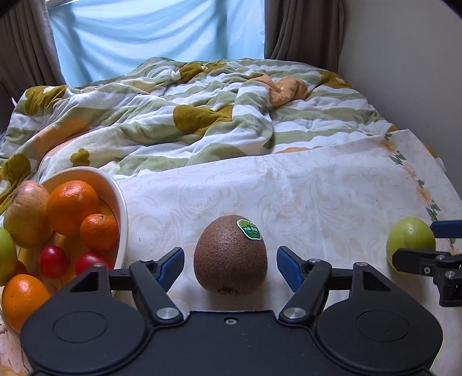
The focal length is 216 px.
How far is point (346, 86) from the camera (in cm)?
76.1
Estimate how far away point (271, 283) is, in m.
0.158
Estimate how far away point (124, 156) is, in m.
0.524
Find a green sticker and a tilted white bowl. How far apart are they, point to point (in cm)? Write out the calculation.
Green sticker: at (249, 230), depth ≈ 14.0 cm
Tilted white bowl: at (121, 208), depth ≈ 16.0 cm
Offset in the image plane ≈ 10.2 cm
Depth offset = 16.0 - 14.0 = 2.0 cm
Straight-line distance = sqrt(offset in the image plane^2 + depth offset^2) = sqrt(10.2^2 + 2.0^2) = 10.4 cm
